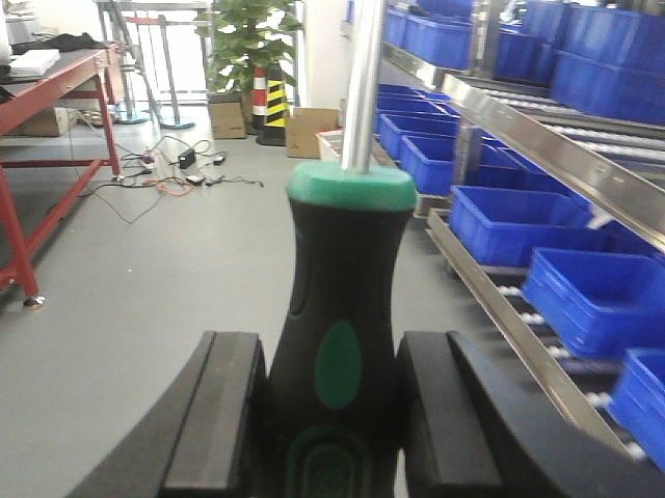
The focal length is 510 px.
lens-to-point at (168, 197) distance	3.02 meters
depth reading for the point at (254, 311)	2.04 meters
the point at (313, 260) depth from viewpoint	0.10 meters
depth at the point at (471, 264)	1.71 meters
